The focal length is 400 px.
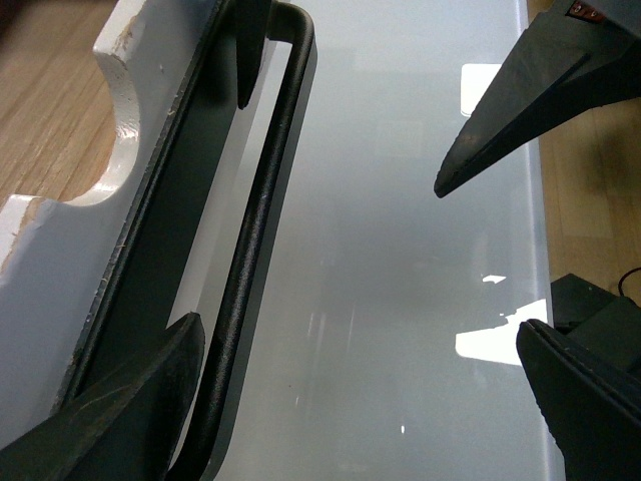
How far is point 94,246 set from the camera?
9.3 centimetres

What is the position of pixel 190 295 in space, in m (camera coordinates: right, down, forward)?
(-0.040, 0.015, 0.125)

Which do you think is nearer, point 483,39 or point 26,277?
point 26,277

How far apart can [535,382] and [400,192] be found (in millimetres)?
228

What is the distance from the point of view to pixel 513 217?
0.286m

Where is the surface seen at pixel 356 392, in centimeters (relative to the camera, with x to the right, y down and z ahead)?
(2.2, 9.1, 24.9)

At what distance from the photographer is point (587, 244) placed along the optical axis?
1095mm

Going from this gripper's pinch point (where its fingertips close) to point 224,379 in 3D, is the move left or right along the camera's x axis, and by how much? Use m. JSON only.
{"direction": "left", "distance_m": 0.031}

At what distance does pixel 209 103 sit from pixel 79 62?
0.414 feet

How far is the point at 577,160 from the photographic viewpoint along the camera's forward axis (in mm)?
1225

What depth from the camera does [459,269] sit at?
275mm

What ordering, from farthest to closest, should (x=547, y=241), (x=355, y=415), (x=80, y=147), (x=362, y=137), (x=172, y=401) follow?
1. (x=362, y=137)
2. (x=547, y=241)
3. (x=355, y=415)
4. (x=80, y=147)
5. (x=172, y=401)

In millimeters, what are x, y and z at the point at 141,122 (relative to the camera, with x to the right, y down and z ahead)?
(-48, -33, 106)

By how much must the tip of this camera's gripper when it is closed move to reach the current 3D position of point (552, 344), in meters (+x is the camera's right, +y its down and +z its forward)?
(0.042, 0.000, -0.015)

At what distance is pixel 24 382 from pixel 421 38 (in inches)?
16.19

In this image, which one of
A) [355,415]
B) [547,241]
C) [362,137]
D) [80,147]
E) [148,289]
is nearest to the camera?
[148,289]

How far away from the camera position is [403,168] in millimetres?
319

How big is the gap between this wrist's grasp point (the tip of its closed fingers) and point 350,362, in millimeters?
165

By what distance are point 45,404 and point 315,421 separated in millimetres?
187

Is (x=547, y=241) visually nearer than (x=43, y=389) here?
No

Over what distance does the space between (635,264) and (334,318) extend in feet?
3.728

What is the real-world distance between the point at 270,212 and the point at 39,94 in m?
0.166

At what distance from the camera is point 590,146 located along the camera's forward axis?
4.072 feet

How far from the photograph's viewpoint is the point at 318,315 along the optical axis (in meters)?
0.275

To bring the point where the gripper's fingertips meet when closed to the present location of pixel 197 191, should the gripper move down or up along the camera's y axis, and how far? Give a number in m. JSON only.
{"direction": "up", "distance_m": 0.039}

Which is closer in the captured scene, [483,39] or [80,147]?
[80,147]

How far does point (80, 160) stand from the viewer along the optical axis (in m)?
0.176
